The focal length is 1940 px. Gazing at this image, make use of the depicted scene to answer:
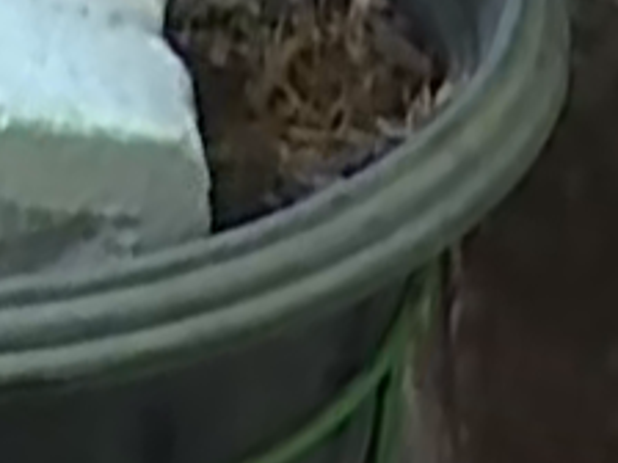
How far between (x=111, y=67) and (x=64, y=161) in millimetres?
32

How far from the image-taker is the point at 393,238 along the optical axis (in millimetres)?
496

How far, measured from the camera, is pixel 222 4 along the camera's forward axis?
68.4 cm

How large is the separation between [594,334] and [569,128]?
0.382ft

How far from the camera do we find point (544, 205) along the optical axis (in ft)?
2.601

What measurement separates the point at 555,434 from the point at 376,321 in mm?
287

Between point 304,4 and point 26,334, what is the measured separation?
255mm

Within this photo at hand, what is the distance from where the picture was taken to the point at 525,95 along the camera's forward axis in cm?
54.8

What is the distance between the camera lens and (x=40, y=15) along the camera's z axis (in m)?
0.535

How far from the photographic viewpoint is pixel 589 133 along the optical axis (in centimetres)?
76.9

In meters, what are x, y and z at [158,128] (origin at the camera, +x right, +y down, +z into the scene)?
(-0.038, -0.026, 0.493)

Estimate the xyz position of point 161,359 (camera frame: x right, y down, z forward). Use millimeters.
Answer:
(-35, 31, 468)

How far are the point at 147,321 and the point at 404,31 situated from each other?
0.226 m

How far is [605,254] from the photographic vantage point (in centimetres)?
80.1

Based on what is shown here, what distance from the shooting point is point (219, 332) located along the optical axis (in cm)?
47.1

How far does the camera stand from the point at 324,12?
68.1 centimetres

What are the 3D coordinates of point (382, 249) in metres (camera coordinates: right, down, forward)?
(0.019, 0.005, 0.493)

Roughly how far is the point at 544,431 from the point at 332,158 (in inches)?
10.83
